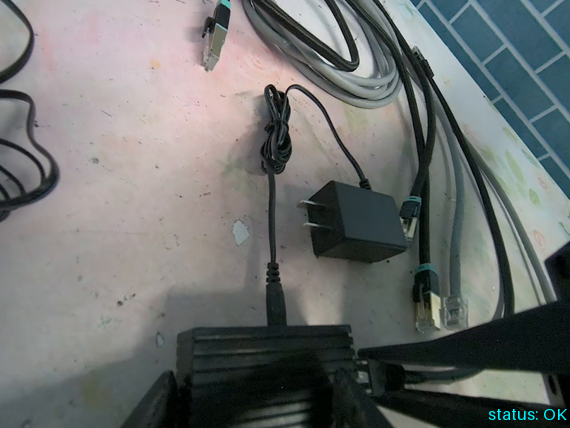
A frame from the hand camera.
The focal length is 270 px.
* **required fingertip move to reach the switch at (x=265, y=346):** right: 0.01 metres / up: 0.01 metres / forward: 0.00 metres
